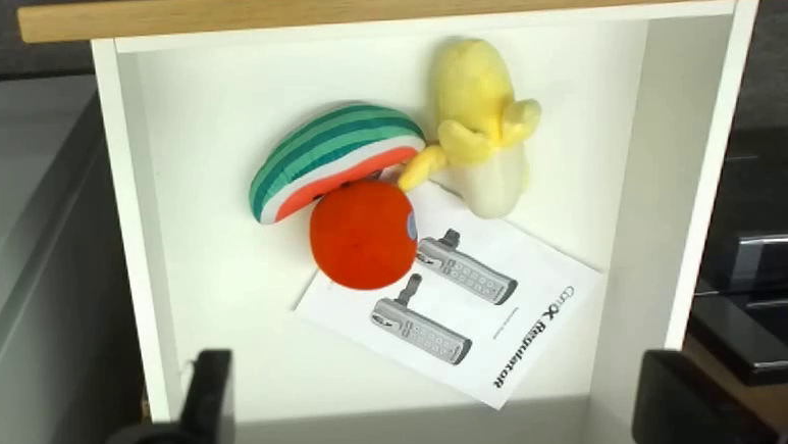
[request] teleop here, will the watermelon slice fit between the pads at 24 millimetres open? Answer yes or no.
[reply] no
[request] Quick check: how far is the watermelon slice at (335, 155) from the yellow banana toy at (478, 104)?
[reply] Around 102 millimetres, point to point.
[request] Measure the watermelon slice for me, longest side.
[reply] 125 millimetres.
[request] which of the printed sheet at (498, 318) and the watermelon slice does the camera see from farther away
[reply] Probably the printed sheet.
